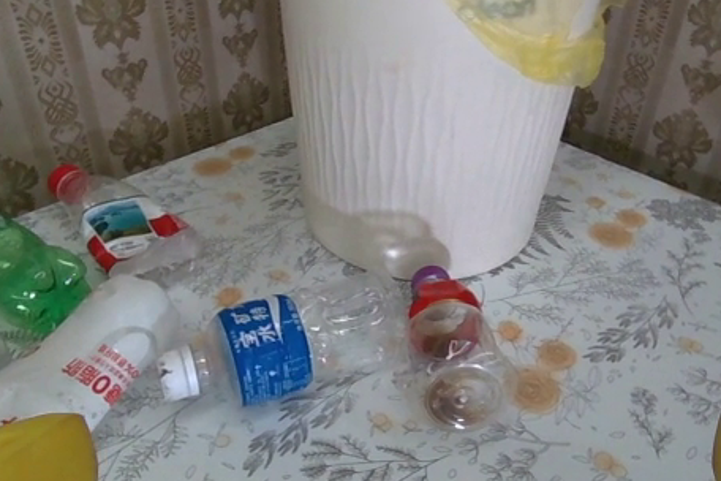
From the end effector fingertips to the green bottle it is 0.409 m.
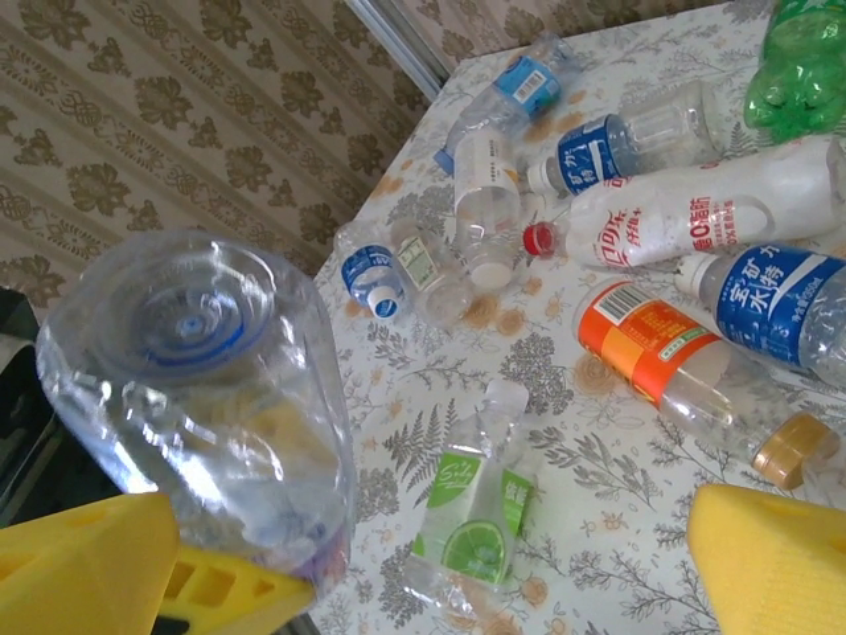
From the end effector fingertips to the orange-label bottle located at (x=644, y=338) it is 0.259 m.
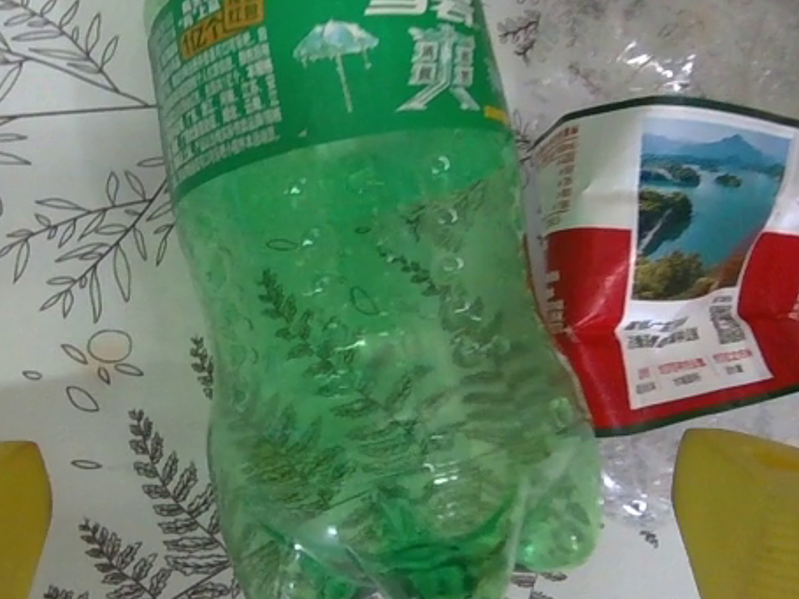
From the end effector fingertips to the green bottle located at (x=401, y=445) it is 0.007 m.
